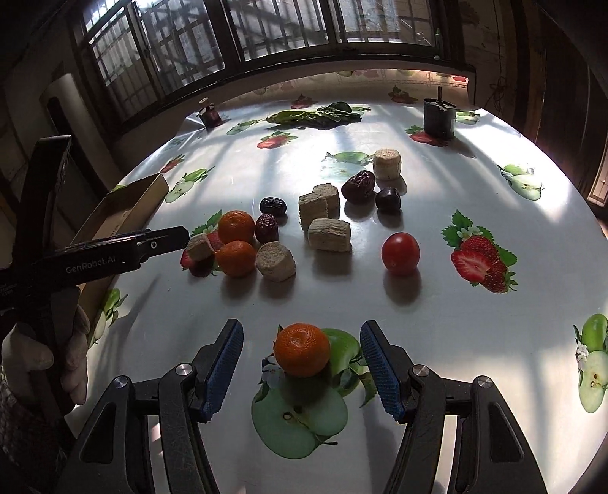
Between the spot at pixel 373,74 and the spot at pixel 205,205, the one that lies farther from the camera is the spot at pixel 373,74.
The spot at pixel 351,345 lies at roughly 14.4 cm from the camera.
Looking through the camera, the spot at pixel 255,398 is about 13.3 cm away.
